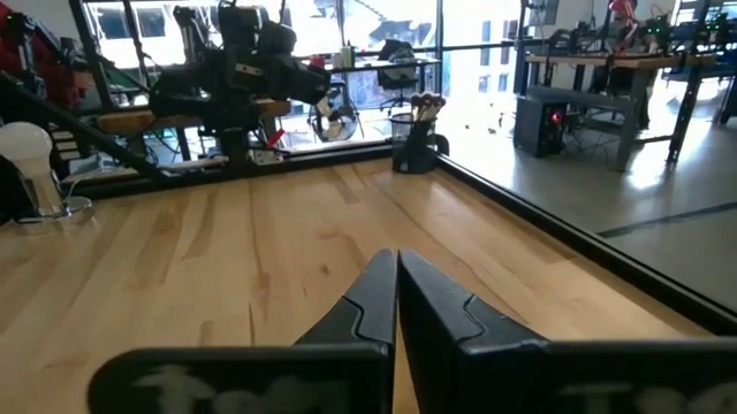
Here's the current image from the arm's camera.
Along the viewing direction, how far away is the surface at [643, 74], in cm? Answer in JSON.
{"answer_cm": 266.5}
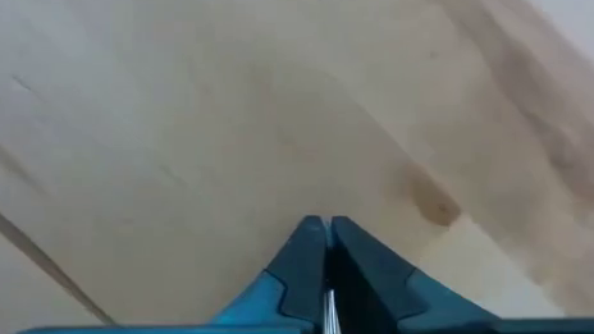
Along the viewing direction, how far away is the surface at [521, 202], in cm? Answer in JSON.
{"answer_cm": 11.6}
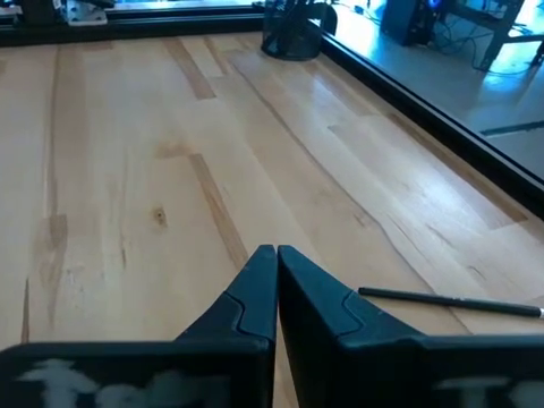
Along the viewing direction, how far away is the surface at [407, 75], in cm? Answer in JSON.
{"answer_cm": 267.0}
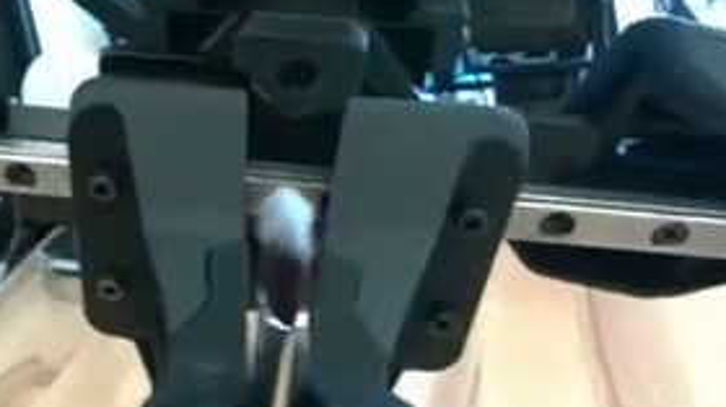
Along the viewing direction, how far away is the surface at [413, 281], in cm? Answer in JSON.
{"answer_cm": 13.8}
